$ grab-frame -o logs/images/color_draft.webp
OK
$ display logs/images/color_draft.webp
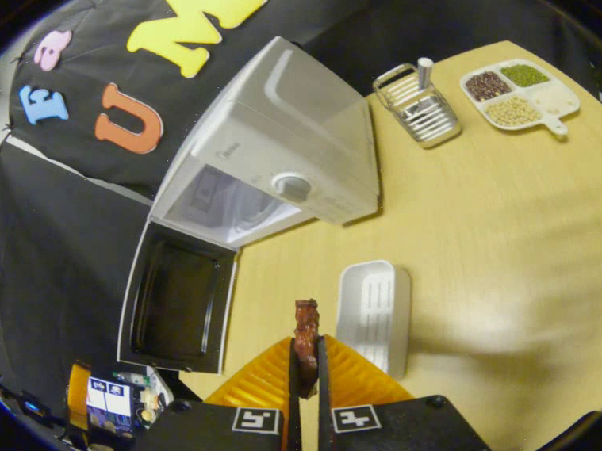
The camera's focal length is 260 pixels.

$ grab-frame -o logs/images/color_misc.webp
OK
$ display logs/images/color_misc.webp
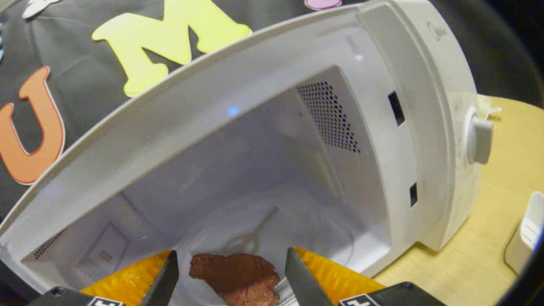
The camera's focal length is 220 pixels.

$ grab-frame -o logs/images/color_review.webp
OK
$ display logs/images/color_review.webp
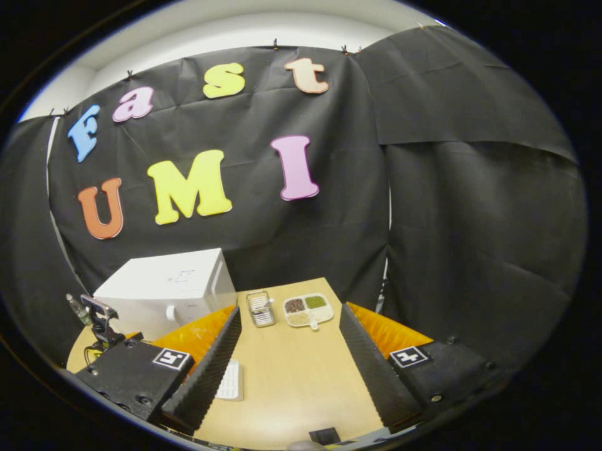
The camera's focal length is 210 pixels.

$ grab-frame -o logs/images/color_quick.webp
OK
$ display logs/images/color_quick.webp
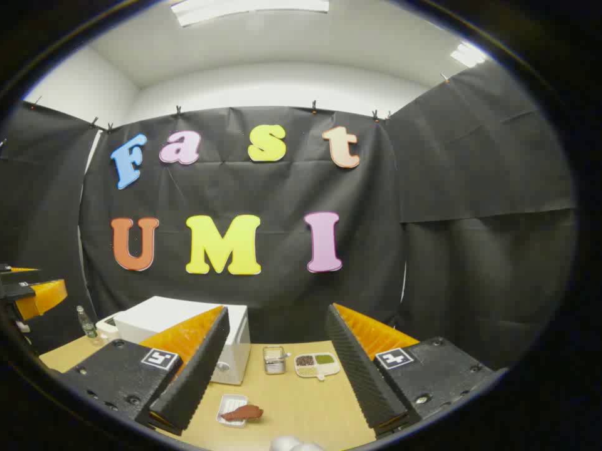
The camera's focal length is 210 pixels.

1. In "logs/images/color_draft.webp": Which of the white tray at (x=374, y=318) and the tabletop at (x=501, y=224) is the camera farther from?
the white tray
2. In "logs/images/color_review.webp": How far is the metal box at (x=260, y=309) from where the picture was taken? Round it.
about 64 cm
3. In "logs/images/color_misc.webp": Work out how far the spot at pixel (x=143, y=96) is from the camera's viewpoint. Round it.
about 8 cm
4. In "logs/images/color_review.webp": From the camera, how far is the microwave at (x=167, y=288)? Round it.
about 43 cm
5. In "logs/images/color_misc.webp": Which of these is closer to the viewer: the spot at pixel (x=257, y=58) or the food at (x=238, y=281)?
the spot at pixel (x=257, y=58)
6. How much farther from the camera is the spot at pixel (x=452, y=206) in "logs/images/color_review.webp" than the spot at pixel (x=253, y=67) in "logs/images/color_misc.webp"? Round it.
46 cm
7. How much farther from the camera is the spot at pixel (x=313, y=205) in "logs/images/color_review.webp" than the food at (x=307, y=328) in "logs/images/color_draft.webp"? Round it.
75 cm
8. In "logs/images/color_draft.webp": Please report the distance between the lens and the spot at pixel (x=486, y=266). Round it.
about 21 cm
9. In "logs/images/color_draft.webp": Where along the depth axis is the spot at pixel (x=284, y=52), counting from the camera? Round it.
about 30 cm
